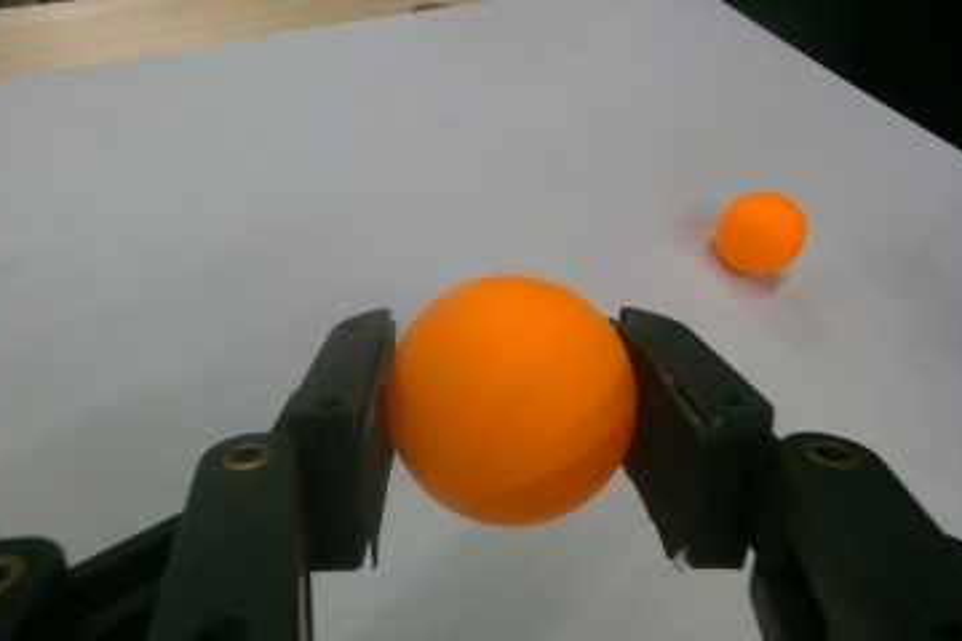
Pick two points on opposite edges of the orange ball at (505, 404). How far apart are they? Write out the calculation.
Physical size ≈ 3.4 cm
Endpoints: (423, 487), (597, 313)
Size in the image = sqrt((597 - 423)^2 + (487 - 313)^2) = 246 px
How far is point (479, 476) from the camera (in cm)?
7.3
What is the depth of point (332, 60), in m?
0.33
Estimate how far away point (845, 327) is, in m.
0.28
